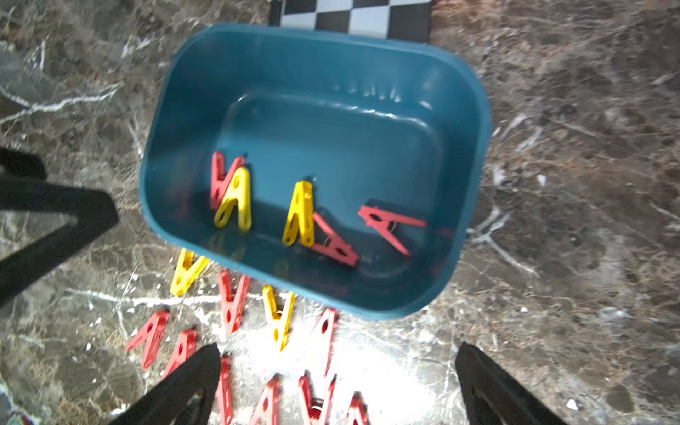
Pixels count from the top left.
Euclidean distance, fingertips → the black-and-grey checkered board at x=397, y=20 in millimetres? Number only.
Answer:
230
left or right of the gripper, the shallow teal plastic storage box at x=364, y=117?
Answer:
right
How far laterally do the gripper fingers have to travel to be aligned with the yellow clothespin at x=187, y=272 in millimetres? Number only. Use signs: + is left.
Answer:
152
How far away from the fingertips is the red clothespin at x=152, y=331 in millimetres? Number only.
Answer:
250
How far must the end effector move forward until its tips are level with the yellow clothespin at x=187, y=272 in millimetres? Number only.
Answer:
130
What is the projected distance from the fingertips to the shallow teal plastic storage box at x=364, y=117 along the approach direction in millimetres? Number only.
Answer:
174
